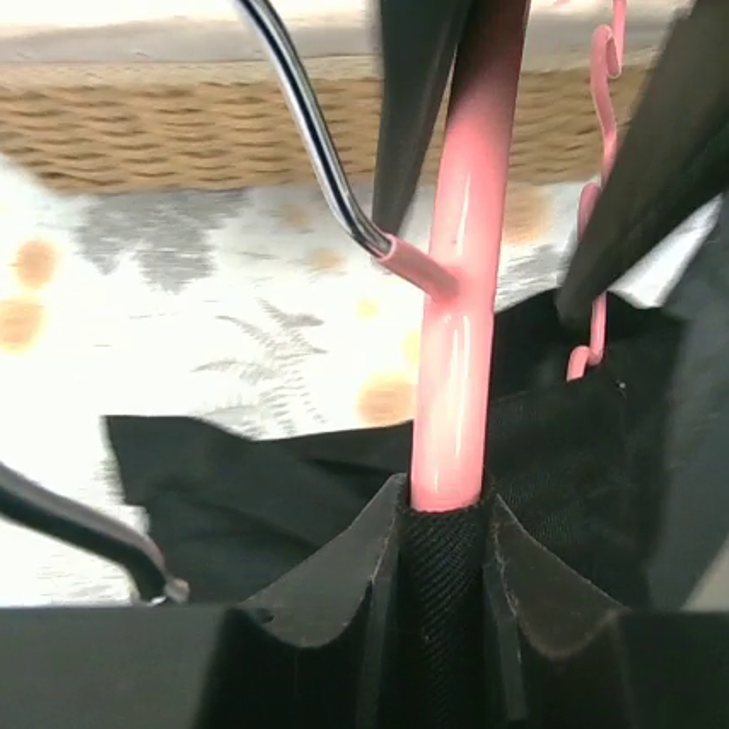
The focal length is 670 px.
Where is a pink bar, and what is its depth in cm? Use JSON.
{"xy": [466, 233], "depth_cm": 10.4}
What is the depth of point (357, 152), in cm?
38.4
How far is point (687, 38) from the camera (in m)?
0.116
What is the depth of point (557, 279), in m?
0.432
